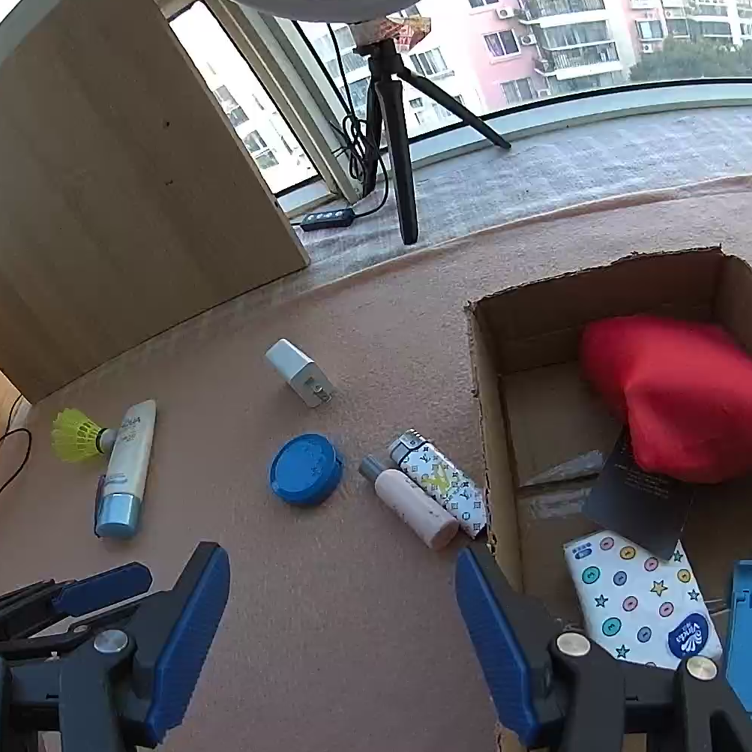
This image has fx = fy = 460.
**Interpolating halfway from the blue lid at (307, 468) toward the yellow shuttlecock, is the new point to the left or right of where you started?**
left

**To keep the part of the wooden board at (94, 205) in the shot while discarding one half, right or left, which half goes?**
right

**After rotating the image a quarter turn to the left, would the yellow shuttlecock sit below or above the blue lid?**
below

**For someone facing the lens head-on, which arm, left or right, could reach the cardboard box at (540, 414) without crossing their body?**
left

